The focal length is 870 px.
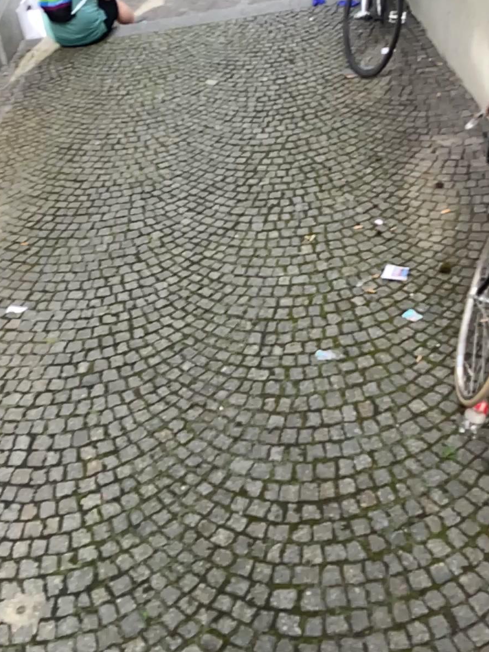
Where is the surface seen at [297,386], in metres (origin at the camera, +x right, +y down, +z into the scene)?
(0.19, 0.21, 3.08)

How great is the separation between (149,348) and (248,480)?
79 cm

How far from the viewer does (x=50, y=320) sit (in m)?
3.58

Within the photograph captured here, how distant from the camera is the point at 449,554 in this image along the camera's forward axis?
2450 millimetres

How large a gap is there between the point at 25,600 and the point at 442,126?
10.1ft

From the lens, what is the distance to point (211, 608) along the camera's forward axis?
2.45 meters

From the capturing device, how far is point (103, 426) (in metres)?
3.05

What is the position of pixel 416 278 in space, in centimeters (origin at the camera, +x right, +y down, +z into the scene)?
(69, -19, 347)

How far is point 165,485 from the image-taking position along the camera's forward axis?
281 centimetres

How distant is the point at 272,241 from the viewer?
3.85 m

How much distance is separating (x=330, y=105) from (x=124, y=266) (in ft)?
5.66

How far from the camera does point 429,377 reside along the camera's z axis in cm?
302

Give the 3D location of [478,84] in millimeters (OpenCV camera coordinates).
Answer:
(1176, -1204, 4277)

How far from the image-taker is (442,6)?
4713mm

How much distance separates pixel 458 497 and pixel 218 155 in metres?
2.55

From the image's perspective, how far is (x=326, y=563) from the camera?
2.50m
